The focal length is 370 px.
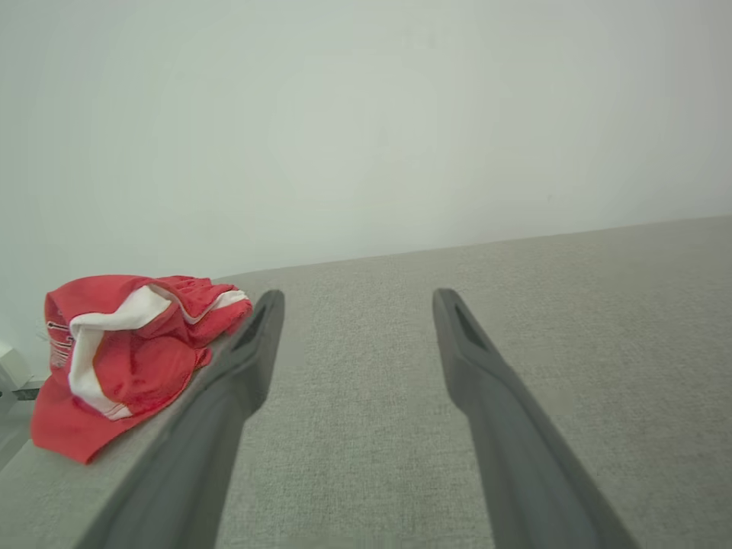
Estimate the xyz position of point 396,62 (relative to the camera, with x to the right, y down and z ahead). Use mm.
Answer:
(43, -300, 538)

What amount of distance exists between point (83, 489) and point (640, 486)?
34.2 cm

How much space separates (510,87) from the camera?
547 mm

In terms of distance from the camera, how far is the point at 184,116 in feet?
1.89

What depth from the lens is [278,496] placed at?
0.692ft

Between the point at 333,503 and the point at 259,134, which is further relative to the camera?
the point at 259,134

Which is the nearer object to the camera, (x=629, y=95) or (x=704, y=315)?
(x=704, y=315)

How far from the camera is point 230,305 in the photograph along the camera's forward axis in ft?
1.18

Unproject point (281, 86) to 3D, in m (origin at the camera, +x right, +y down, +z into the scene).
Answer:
(-0.126, -0.279, 0.556)

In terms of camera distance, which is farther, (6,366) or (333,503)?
(6,366)

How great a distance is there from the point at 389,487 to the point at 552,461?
17.0cm

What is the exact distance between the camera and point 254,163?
60.2 centimetres

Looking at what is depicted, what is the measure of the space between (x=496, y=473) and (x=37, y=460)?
1.213ft

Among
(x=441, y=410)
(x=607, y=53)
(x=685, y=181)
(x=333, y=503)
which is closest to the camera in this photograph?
(x=333, y=503)

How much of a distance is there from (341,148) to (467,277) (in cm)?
32.0

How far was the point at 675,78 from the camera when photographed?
0.54m

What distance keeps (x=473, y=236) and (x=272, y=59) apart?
1.362ft

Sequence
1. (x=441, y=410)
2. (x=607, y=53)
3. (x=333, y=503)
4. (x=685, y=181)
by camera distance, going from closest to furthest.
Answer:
(x=333, y=503), (x=441, y=410), (x=607, y=53), (x=685, y=181)

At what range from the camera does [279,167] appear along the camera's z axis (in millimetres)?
604

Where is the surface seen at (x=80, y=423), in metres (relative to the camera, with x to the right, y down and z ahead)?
(-0.225, 0.117, 0.272)

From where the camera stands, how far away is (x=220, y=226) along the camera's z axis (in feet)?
2.13

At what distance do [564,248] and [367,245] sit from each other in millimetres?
323

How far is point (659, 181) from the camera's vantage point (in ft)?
1.96
